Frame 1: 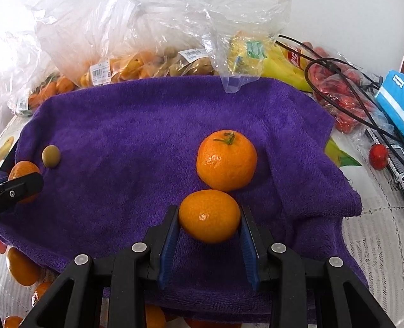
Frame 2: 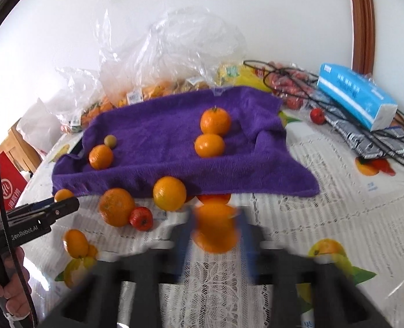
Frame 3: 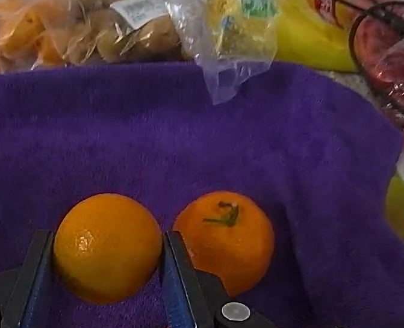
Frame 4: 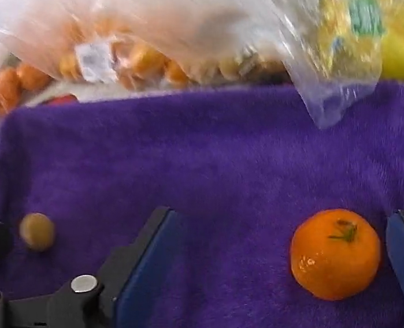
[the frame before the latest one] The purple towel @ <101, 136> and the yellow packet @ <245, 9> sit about 5 inches from each other.
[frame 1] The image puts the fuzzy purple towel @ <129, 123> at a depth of 8 inches.
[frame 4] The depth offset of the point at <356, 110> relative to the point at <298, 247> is 2 inches.
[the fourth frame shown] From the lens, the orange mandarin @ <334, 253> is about 6 inches away.
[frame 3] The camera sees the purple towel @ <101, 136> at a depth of 9 inches.
